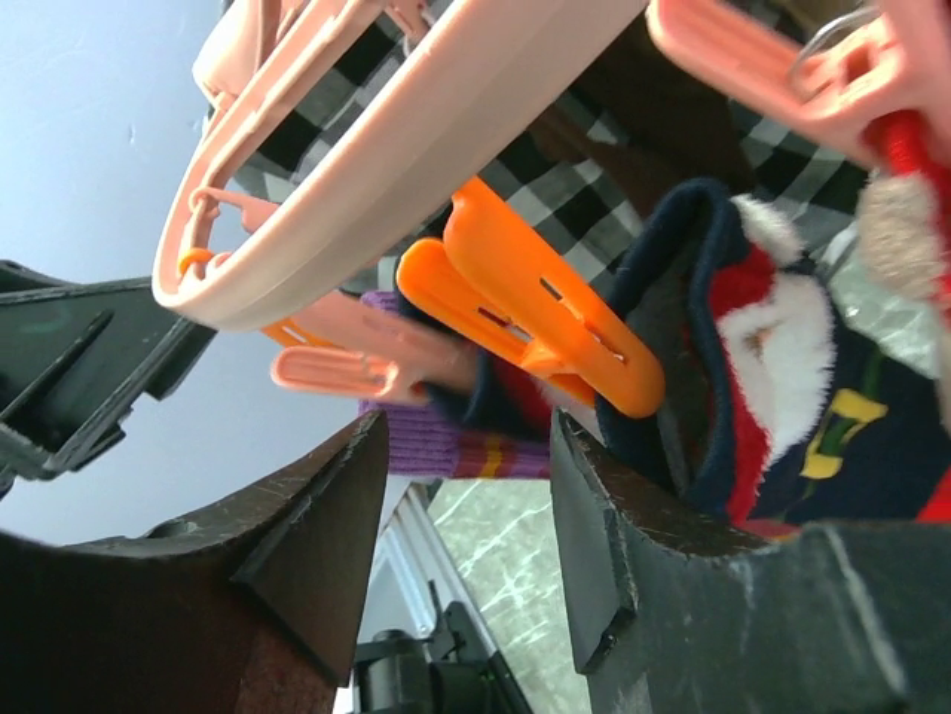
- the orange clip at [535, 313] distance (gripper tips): 0.043 meters.
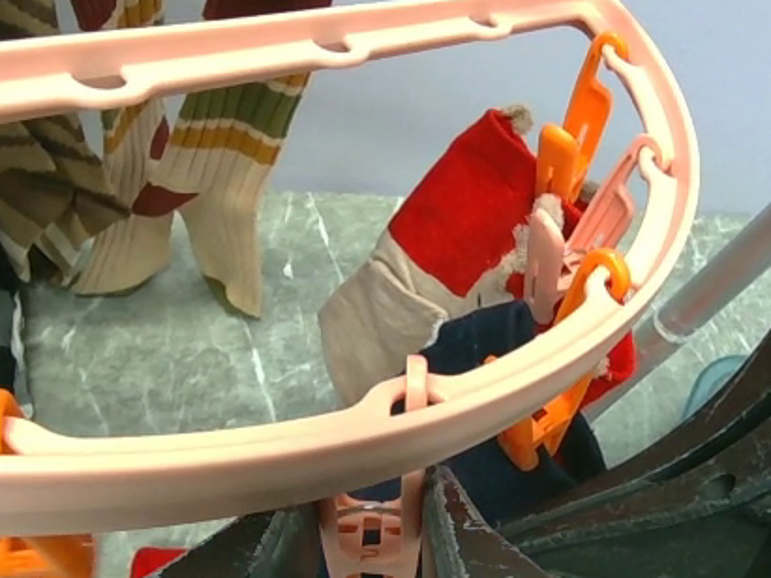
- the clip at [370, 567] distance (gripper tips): 0.019 meters.
